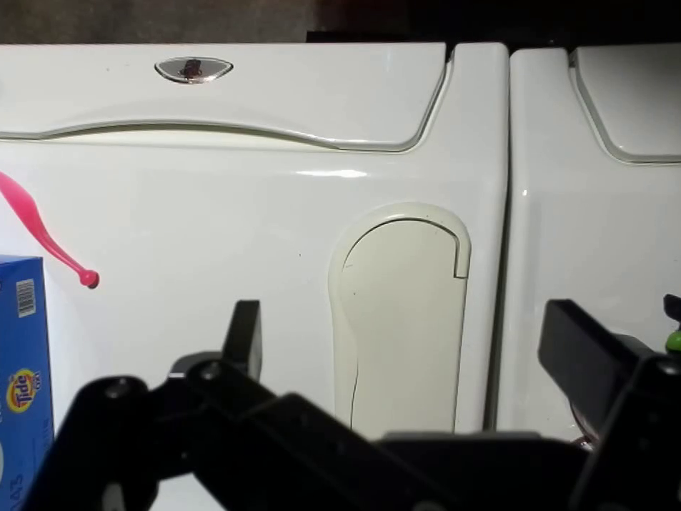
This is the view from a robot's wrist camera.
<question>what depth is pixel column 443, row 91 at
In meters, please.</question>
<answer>The camera is 0.516 m from pixel column 443, row 91.</answer>
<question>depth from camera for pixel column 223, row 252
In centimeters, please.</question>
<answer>54.9 cm from the camera.</answer>
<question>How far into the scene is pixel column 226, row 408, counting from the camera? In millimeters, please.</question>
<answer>It's 102 mm away.</answer>
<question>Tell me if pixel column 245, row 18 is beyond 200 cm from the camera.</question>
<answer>no</answer>
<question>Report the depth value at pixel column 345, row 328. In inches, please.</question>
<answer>Approximately 21.2 in.</answer>
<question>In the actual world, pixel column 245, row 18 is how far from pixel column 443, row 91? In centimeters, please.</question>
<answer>It's about 70.9 cm.</answer>
